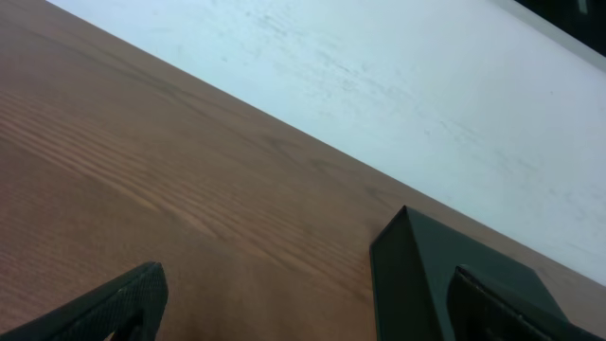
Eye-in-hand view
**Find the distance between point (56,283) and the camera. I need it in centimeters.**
21.2 centimeters.

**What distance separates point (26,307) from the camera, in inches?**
7.6 inches.

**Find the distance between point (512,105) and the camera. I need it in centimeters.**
58.2 centimeters.

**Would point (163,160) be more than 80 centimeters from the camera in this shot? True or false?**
False.

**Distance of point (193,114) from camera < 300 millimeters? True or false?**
False.

